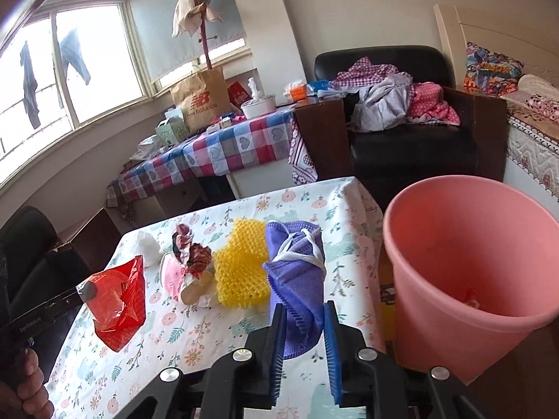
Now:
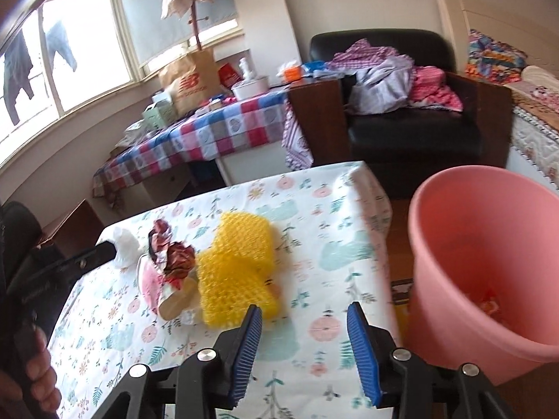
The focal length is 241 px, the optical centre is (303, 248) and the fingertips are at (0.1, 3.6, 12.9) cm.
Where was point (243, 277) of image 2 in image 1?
[250, 269]
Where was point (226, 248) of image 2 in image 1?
[238, 246]
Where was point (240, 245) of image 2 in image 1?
[249, 245]
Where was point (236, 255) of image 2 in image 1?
[246, 251]
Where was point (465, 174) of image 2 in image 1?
[439, 183]
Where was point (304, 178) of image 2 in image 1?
[304, 192]
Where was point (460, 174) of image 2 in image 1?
[435, 184]
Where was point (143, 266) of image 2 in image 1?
[167, 262]
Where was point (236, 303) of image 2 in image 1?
[245, 288]
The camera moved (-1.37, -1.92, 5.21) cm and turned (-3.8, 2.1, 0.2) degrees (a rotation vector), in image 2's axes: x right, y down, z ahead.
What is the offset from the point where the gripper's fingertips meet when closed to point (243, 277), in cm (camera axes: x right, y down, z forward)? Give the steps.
In image 1: (250, 269)
Lens distortion: small
Without the rotation = (250, 269) rotated by (3.8, -2.1, -0.2) degrees = (241, 253)
Parallax in y = 253 - 277 = -24 px
Pixels from centre = 253 - 248 = 5 px
Depth = (focal length · move down - pixels from centre · move ahead) / parallax = (241 · (-1.92) - 5 · 5.21) / (-24) = (-462.72 - 26.05) / (-24) = -488.77 / (-24) = 20.4 cm
Right of the camera ≈ -5.3 cm
Down from the camera ≈ 2.6 cm
Offset = (right, down, depth) - fingertips = (-5.3, 2.6, 20.4) - (0.1, 3.6, 12.9) = (-5.4, -1.0, 7.5) cm
Between the fingers? no
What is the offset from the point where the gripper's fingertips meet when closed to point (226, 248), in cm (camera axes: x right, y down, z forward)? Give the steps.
In image 1: (238, 246)
Lens distortion: small
Without the rotation = (238, 246) rotated by (3.8, -2.1, -0.2) degrees = (228, 230)
Parallax in y = 230 - 248 = -18 px
Pixels from centre = 230 - 248 = -18 px
Depth = (focal length · move down - pixels from centre · move ahead) / parallax = (241 · (-1.92) - (-18) · 5.21) / (-18) = (-462.72 - (-93.78)) / (-18) = -368.94 / (-18) = 20.5 cm
Right of the camera ≈ -6.9 cm
Down from the camera ≈ 0.1 cm
Offset = (right, down, depth) - fingertips = (-6.9, 0.1, 20.5) - (0.1, 3.6, 12.9) = (-7.0, -3.5, 7.6) cm
Between the fingers? no
